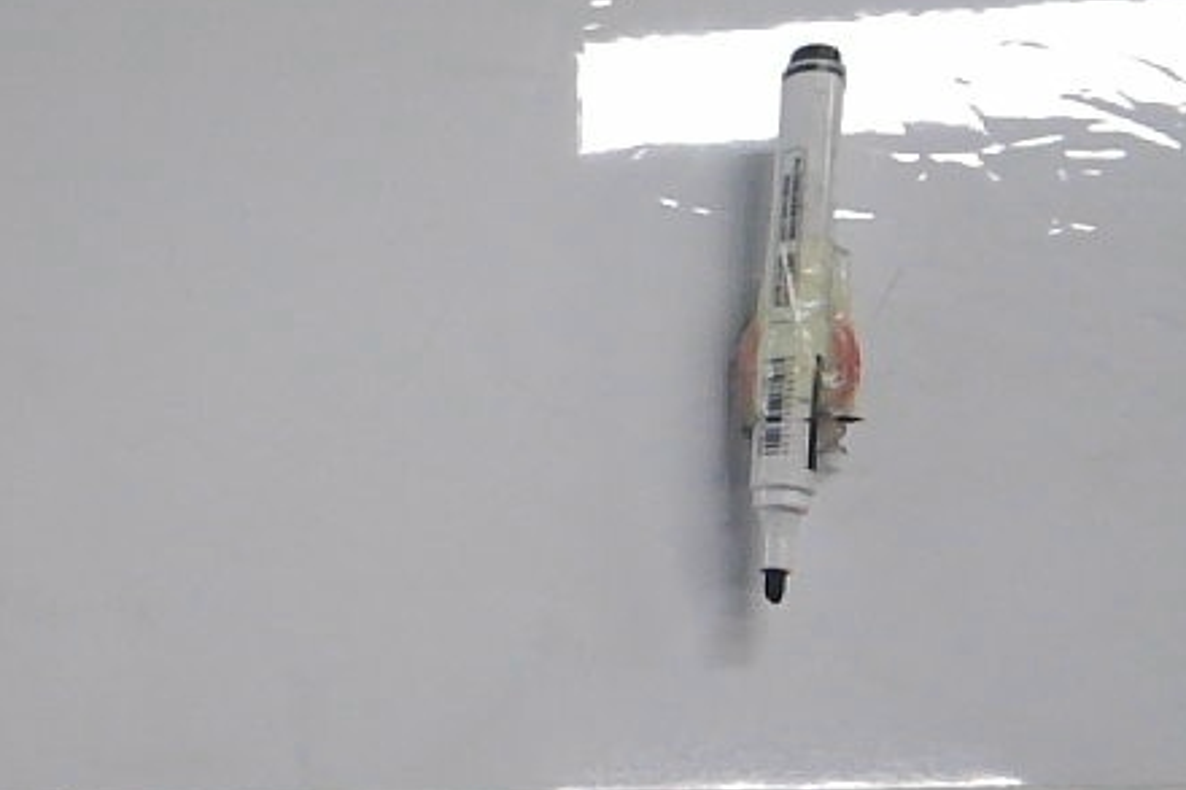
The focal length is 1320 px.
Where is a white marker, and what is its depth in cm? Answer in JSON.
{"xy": [804, 376], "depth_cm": 31.0}
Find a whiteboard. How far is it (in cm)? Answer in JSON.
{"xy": [128, 384], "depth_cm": 33.7}
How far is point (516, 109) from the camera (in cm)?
35.1
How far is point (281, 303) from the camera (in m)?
0.341
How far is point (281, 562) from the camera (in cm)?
32.7
